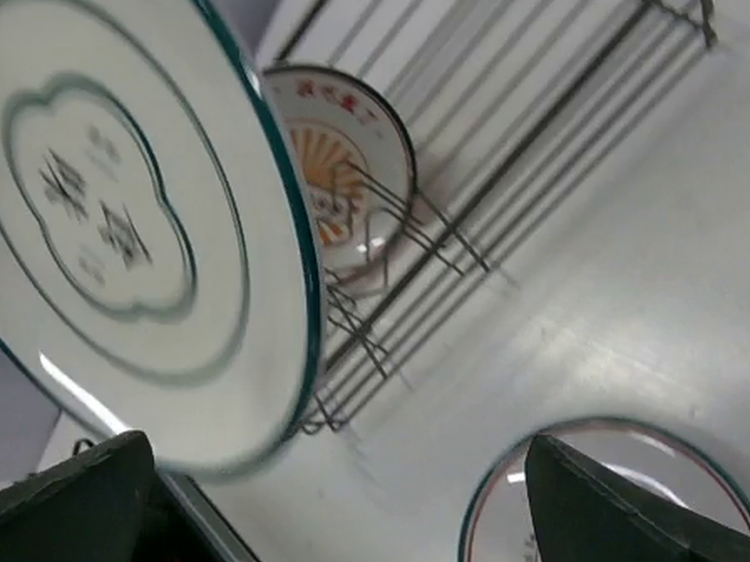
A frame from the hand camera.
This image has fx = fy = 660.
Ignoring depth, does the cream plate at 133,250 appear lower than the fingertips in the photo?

No.

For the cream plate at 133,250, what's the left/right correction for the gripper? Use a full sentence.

Laterally, the cream plate at 133,250 lies away from the gripper tips by 57 mm to the left.

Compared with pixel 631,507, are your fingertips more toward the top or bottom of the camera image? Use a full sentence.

The fingertips are nearer the top of the camera image than pixel 631,507.

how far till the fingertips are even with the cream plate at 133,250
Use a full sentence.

Projected onto the approach axis, the distance from the fingertips to the cream plate at 133,250 comes to 58 mm.

